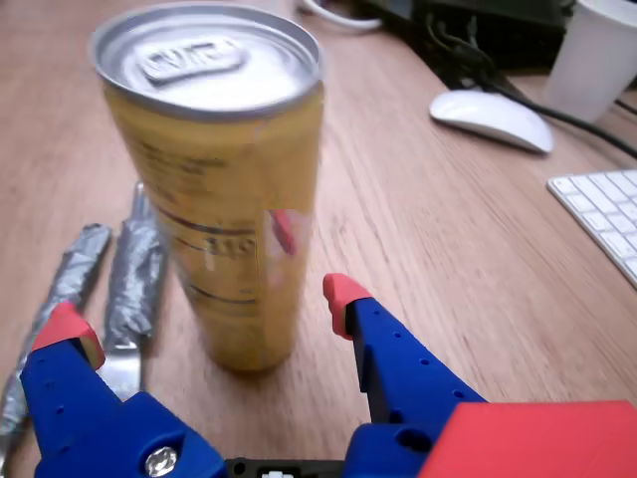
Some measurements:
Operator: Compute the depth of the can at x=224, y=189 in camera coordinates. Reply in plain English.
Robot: The z-distance from the camera to the can at x=224, y=189 is 10cm.
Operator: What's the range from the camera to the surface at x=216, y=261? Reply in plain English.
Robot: The depth at the surface at x=216, y=261 is 12cm.
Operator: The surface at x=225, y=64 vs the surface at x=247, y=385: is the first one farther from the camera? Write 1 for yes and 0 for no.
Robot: 0
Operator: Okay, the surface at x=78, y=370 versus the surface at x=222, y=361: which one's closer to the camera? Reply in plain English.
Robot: In the comparison between the surface at x=78, y=370 and the surface at x=222, y=361, the closer to the camera is the surface at x=78, y=370.
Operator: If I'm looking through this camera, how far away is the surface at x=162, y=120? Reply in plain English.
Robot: The camera is separated from the surface at x=162, y=120 by 9cm.
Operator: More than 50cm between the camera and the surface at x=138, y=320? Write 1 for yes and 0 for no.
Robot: 0
